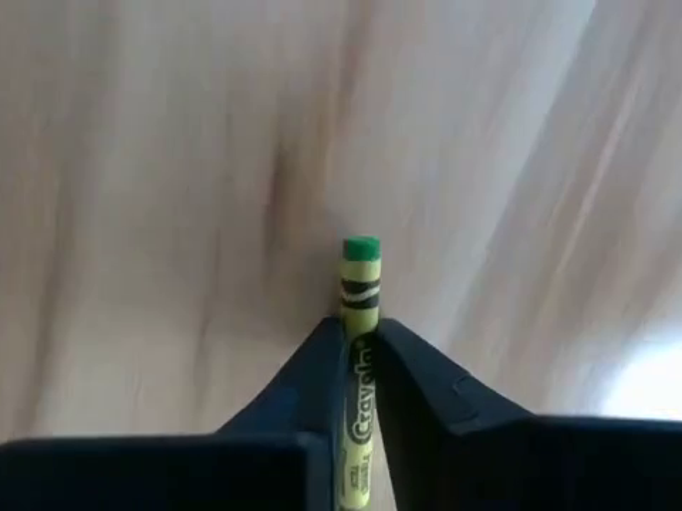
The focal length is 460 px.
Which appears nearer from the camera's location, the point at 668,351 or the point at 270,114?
the point at 270,114

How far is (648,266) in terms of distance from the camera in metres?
0.129

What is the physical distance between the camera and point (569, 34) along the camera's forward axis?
11.1cm

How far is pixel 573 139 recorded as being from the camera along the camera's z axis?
0.383 ft

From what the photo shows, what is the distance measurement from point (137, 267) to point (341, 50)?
0.067 metres

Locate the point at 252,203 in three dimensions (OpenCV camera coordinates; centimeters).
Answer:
(-2.0, -1.2, 10.4)

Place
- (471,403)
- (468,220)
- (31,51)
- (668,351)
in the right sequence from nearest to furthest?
1. (471,403)
2. (31,51)
3. (468,220)
4. (668,351)

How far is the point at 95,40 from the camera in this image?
9.1cm

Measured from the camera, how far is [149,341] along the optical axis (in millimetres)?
106

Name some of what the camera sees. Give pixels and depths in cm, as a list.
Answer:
- yellow pencil (355, 371): 10.6 cm
- green eraser (360, 253): 10.2 cm

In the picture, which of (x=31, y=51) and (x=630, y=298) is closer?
(x=31, y=51)

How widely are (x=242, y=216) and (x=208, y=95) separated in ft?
0.089

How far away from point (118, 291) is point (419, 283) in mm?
72

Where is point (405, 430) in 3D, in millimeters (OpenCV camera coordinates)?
(10, 28, 75)

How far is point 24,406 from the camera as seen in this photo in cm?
10.4

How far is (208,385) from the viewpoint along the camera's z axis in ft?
0.366

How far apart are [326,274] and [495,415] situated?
0.058 meters

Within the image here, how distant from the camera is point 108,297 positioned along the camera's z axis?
0.102m
